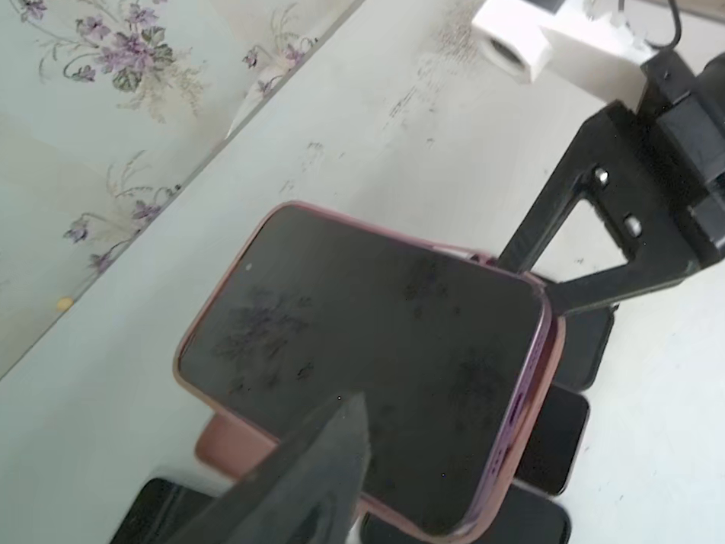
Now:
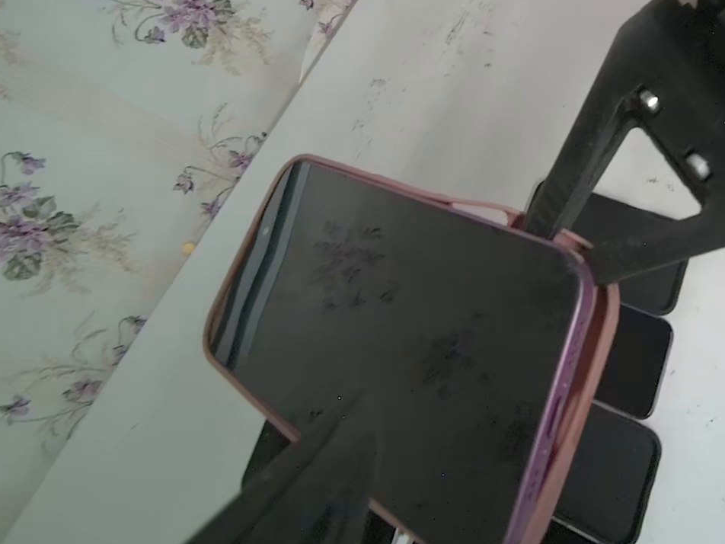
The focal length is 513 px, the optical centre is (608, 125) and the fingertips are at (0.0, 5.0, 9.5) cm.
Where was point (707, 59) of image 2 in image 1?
[644, 150]
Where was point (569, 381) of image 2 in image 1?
[528, 383]
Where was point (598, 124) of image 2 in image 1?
[562, 190]
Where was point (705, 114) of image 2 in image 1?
[641, 188]
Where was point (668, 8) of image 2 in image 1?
[618, 112]
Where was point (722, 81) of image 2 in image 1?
[653, 166]
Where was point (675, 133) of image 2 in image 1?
[617, 202]
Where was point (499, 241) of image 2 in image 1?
[476, 275]
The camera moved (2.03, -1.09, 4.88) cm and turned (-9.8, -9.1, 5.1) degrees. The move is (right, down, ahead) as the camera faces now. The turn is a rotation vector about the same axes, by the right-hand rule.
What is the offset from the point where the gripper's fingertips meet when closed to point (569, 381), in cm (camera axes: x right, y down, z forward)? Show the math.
In image 1: (528, 383)
Lens distortion: small
Without the rotation = (528, 383) rotated by (9.8, 9.1, -5.1) degrees = (630, 281)
Disparity in y = 281 − 381 = -100 px
Pixels from centre = 281 − 125 = 156 px
Depth = (focal length × move down − pixels from centre × move ahead) ÷ disparity = (513 × (-1.09) − 156 × 4.88) ÷ (-100) = (-559.17 − 761.28) ÷ (-100) = -1320.45 ÷ (-100) = 13.2 cm
Right of the camera ≈ -1.0 cm
Down from the camera ≈ 6.1 cm
Offset = (right, down, depth) − fingertips = (-1.0, 6.1, 13.2) − (0.0, 5.0, 9.5) = (-1.0, 1.1, 3.7) cm
Would the fingertips close on that exact spot? no
